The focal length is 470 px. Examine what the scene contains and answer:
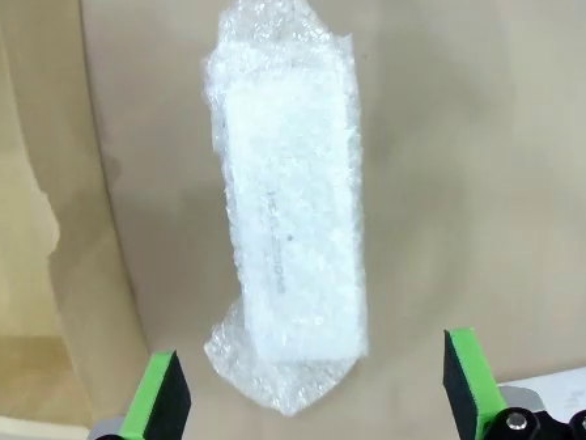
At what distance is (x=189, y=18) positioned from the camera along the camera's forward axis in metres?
0.24

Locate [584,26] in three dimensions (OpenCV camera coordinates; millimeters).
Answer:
(168, -112, 223)

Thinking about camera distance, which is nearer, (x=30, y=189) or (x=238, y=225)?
(x=238, y=225)

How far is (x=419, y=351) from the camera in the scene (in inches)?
11.47

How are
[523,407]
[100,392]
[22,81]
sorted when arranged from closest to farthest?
[523,407], [22,81], [100,392]

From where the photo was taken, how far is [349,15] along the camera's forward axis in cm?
23.5

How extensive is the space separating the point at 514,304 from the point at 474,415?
20.0 cm

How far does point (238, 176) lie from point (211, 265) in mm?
111

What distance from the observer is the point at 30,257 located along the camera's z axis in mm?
289

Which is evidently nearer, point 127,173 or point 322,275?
point 322,275

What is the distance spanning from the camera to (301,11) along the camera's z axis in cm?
16.5

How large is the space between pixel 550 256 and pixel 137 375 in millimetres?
270

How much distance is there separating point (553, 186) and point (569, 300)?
0.265ft

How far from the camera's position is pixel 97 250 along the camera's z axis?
9.90 inches

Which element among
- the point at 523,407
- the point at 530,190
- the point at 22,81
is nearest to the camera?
the point at 523,407

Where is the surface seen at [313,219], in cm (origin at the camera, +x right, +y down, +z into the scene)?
(0.8, 0.0, 18.9)

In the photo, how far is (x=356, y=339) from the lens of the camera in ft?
0.68

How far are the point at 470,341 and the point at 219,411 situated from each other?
240mm

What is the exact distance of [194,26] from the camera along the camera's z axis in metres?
0.24

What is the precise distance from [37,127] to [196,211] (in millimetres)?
107

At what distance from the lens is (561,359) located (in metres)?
0.29

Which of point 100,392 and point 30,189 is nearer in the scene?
point 100,392

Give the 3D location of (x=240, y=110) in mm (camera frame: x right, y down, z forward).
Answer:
(-20, -42, 177)
